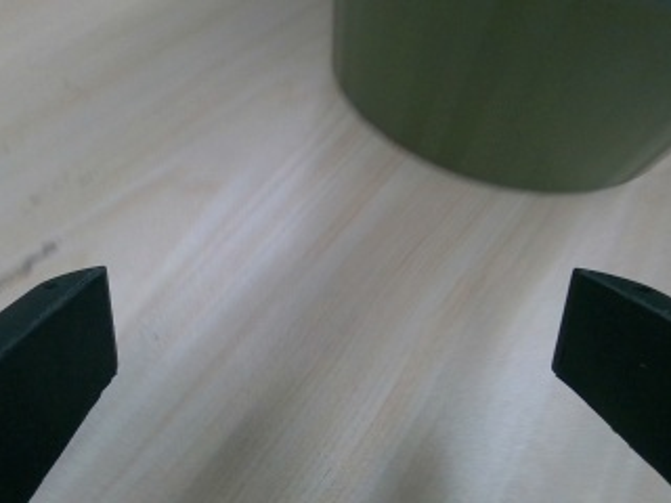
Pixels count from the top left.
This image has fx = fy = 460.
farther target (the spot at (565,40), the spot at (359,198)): spot at (359,198)
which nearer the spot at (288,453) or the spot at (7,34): spot at (288,453)
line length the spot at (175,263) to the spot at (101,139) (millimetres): 71
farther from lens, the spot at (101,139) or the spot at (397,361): spot at (101,139)
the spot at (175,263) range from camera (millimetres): 151
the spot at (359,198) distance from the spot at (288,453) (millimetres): 95
